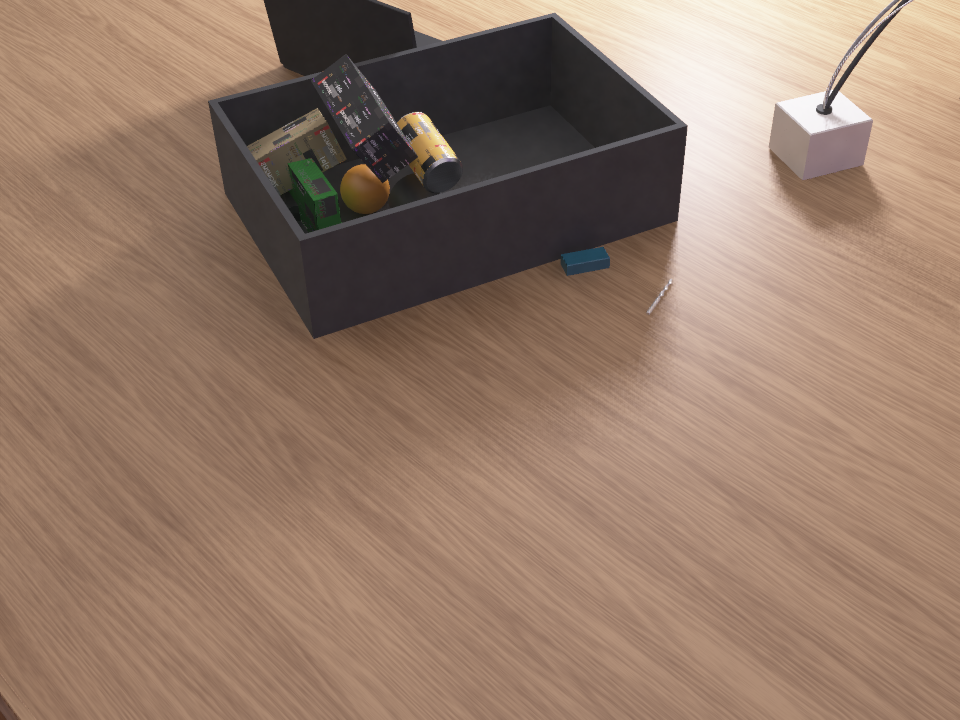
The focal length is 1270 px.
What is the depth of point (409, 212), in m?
1.712
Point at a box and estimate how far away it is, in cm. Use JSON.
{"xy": [364, 119], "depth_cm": 181.9}
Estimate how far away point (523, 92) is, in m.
2.174
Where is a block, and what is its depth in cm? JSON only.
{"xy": [585, 261], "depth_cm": 185.9}
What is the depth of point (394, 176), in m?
2.063
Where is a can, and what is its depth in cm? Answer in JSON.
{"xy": [430, 154], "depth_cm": 186.6}
